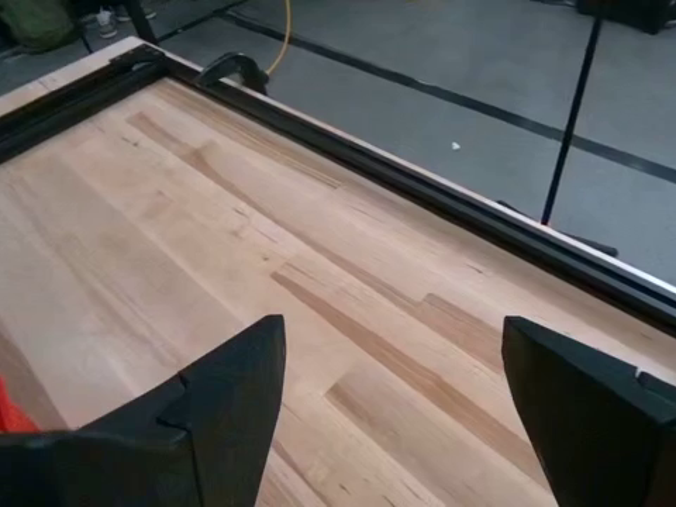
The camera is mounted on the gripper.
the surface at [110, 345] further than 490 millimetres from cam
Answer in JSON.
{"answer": false}
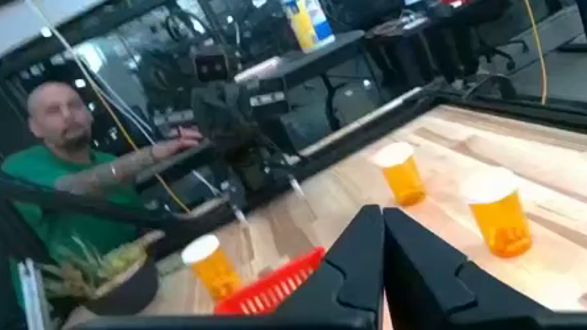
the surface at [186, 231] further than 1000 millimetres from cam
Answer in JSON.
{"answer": false}
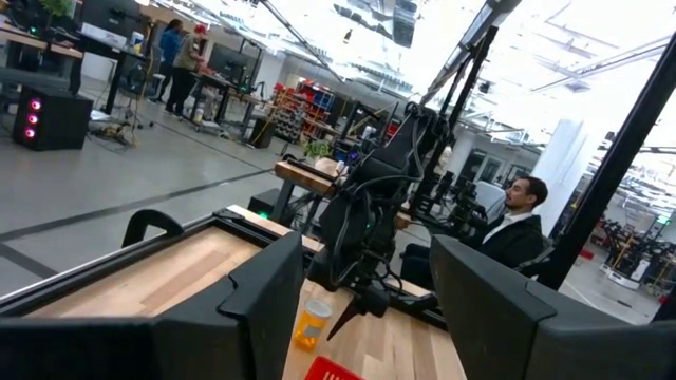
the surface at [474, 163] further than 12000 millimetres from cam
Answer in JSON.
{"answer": false}
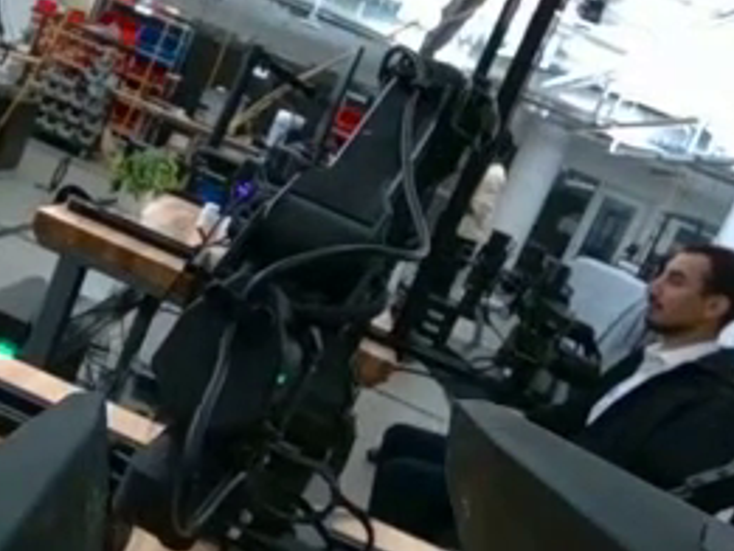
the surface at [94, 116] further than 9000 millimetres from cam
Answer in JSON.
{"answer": false}
